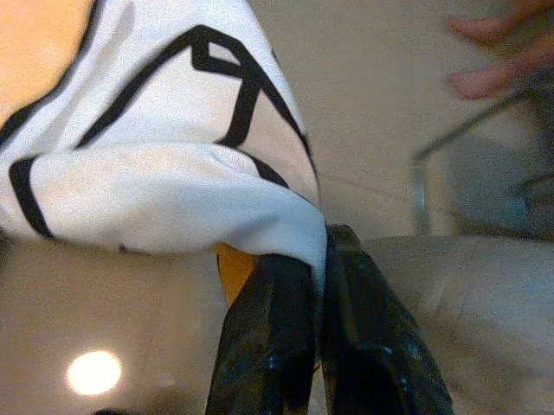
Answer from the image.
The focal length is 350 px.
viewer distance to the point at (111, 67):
0.113 m.
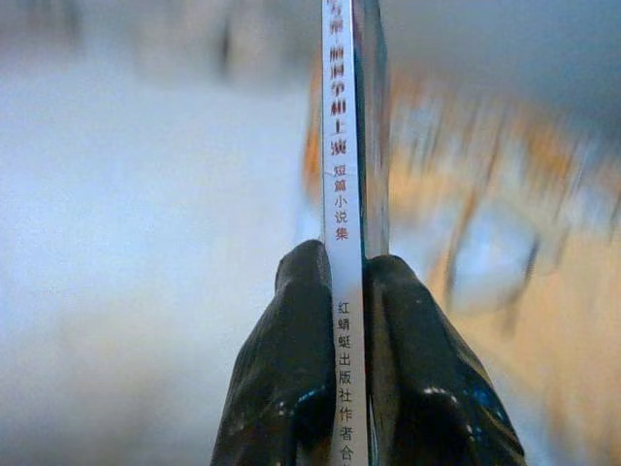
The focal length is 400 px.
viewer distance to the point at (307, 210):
0.465 m.
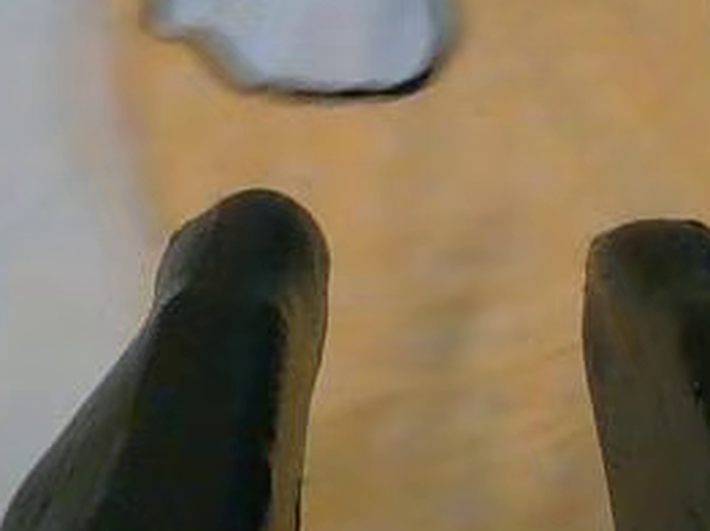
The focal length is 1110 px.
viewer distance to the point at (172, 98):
0.360 m.
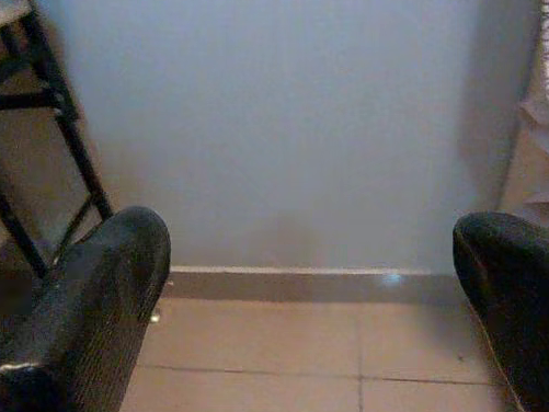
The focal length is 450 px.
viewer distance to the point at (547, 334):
0.070 m.
